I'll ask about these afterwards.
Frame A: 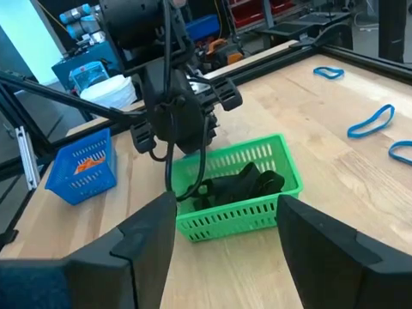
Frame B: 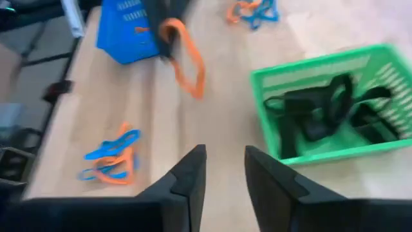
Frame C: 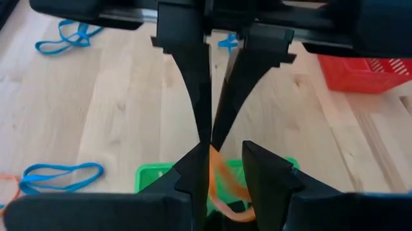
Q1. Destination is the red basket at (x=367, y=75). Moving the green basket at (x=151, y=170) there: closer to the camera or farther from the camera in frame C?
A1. farther

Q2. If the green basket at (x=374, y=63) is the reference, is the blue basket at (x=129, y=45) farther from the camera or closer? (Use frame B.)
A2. farther

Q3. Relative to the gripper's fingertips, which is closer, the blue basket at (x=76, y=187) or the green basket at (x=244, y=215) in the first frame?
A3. the green basket

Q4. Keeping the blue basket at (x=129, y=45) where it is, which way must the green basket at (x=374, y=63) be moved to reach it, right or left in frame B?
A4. left

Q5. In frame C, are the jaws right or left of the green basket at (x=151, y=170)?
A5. right

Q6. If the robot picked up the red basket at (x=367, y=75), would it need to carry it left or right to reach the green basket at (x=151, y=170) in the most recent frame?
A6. left

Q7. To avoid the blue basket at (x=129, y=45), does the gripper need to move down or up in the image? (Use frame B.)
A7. down

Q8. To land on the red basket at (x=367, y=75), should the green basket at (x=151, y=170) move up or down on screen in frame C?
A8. up

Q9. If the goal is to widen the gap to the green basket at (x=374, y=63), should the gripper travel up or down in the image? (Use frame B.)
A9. down

